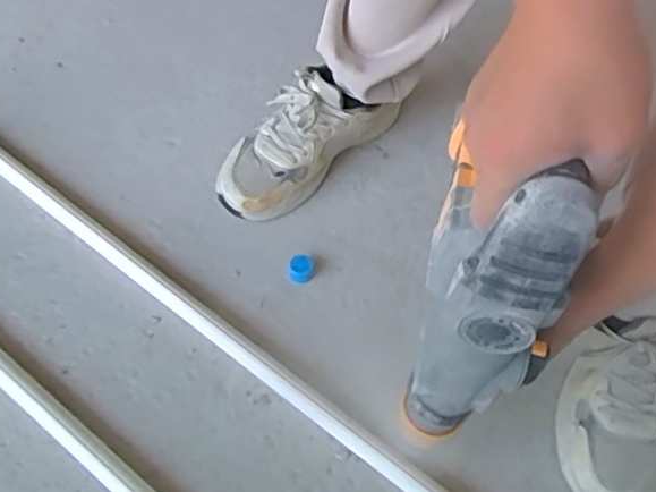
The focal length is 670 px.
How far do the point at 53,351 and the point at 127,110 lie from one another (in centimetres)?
36.5

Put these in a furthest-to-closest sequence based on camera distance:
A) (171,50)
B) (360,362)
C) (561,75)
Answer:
1. (171,50)
2. (360,362)
3. (561,75)

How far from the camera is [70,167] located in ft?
2.800

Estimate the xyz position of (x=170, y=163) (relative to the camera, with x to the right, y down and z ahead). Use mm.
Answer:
(-203, -106, 865)

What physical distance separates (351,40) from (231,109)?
0.807 feet

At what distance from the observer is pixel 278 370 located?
67.9 cm

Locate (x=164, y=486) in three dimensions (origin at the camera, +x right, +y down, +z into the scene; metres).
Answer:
(-0.155, 0.229, 0.638)

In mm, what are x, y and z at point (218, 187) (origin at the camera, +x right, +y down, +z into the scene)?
(-132, -70, 806)

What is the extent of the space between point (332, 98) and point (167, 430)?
41.2cm

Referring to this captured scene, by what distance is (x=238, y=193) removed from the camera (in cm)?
79.2

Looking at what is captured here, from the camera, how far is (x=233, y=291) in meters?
0.768

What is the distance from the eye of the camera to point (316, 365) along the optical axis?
0.730m

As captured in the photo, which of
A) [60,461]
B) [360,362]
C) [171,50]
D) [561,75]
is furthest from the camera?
[171,50]

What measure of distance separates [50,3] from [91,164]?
0.351 m

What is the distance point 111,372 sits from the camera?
0.706m

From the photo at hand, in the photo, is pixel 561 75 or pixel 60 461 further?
pixel 60 461

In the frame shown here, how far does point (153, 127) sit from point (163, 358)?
340 mm

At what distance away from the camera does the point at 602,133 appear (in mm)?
323

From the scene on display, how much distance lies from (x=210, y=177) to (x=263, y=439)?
34.5 cm

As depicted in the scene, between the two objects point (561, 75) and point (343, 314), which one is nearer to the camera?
point (561, 75)

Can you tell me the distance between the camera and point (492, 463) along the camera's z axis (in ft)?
2.255

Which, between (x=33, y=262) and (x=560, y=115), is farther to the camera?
(x=33, y=262)

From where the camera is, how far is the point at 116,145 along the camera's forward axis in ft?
2.883
